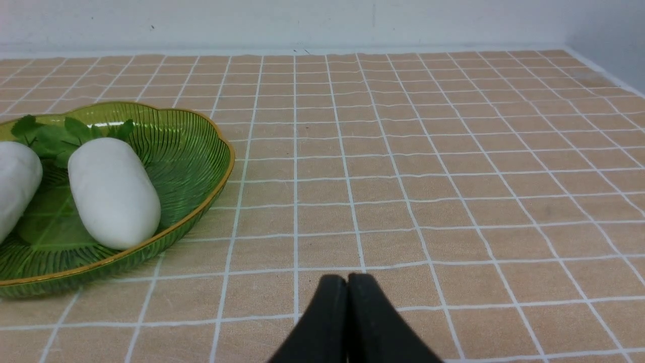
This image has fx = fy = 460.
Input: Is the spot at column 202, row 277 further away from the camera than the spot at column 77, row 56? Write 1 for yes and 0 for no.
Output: 0
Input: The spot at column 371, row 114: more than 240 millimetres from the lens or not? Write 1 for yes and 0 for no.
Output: 1
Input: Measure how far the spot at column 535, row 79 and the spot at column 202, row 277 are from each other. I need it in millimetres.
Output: about 535 millimetres
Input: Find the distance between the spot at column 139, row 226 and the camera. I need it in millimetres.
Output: about 320 millimetres
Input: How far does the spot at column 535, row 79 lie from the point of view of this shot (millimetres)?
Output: about 637 millimetres
